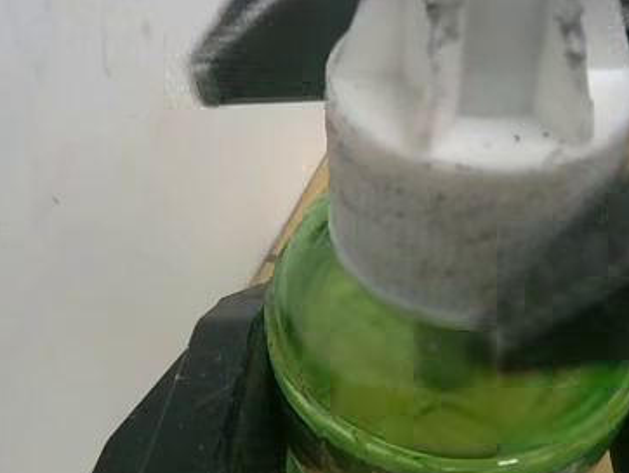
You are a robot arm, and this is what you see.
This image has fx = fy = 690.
camera-to-green bottle located at x=454, y=430 distance ... 6.2 cm
camera-to-point at x=226, y=454 distance ... 6.1 cm
camera-to-point at x=337, y=303 distance ... 6.6 cm
camera-to-point at x=417, y=364 distance ... 6.2 cm
camera-to-point at x=39, y=72 distance ... 25.0 cm
camera-to-point at x=268, y=70 distance ... 7.6 cm
